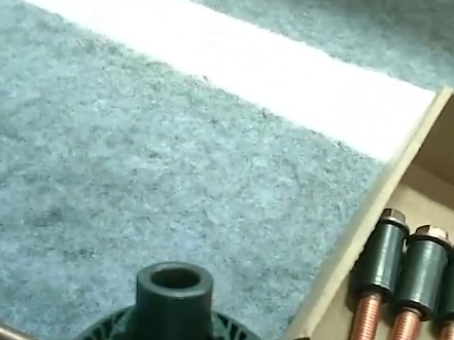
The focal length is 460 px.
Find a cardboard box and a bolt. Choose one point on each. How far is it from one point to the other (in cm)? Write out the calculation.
Cardboard box: pixel (450, 180), depth ≈ 25.6 cm
Bolt: pixel (375, 274), depth ≈ 20.7 cm
Gap across the image ≈ 7.7 cm
Depth gap = 25.6 - 20.7 = 4.9 cm
Straight-line distance = √(gap across the image² + depth gap²) = √(7.7² + 4.9²) = 9.1 cm
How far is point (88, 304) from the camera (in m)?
0.203
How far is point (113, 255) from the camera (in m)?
0.216
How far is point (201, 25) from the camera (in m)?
0.301
